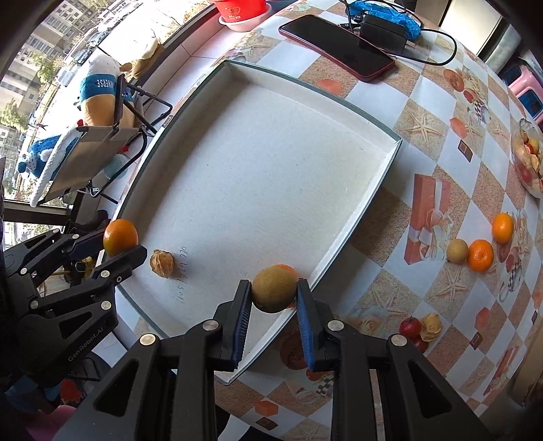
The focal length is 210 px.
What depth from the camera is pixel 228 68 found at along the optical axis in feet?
0.613

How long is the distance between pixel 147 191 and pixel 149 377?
223 mm

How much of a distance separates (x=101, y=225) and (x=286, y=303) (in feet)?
4.049

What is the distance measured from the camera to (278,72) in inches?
6.48

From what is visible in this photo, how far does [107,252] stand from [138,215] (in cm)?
9.8

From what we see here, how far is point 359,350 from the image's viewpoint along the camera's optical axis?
0.061m

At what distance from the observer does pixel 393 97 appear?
180 millimetres

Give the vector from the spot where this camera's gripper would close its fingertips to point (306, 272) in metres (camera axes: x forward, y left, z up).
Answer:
(0.060, -0.030, -0.001)

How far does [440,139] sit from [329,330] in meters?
0.244

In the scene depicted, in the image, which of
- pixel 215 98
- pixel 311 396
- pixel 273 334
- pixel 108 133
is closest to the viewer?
pixel 273 334

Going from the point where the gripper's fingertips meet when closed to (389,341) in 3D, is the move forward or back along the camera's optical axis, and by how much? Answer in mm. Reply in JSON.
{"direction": "back", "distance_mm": 66}

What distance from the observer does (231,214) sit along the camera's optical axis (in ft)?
0.659

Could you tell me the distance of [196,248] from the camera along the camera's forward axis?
20.6cm

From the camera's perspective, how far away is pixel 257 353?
0.164 metres

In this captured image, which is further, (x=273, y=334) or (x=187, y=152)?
(x=187, y=152)

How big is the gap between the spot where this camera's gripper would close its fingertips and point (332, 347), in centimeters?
6.4

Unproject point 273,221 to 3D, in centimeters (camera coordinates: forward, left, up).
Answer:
(19.5, 0.1, 1.0)

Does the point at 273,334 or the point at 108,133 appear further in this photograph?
the point at 108,133

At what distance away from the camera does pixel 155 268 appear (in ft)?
0.615

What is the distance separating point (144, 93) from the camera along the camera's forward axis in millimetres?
597

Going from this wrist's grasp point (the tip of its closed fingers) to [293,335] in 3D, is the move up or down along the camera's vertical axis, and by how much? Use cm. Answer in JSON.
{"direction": "down", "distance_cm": 6.8}

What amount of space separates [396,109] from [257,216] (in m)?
0.204

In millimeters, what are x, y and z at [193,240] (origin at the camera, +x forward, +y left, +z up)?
(207, 83, -9)

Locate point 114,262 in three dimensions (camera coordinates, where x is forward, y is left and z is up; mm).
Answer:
(120, 117, -23)

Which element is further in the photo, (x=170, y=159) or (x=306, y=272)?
(x=170, y=159)

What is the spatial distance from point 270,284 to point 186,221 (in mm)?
144

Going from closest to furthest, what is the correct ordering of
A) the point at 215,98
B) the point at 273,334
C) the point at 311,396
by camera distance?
the point at 273,334
the point at 311,396
the point at 215,98
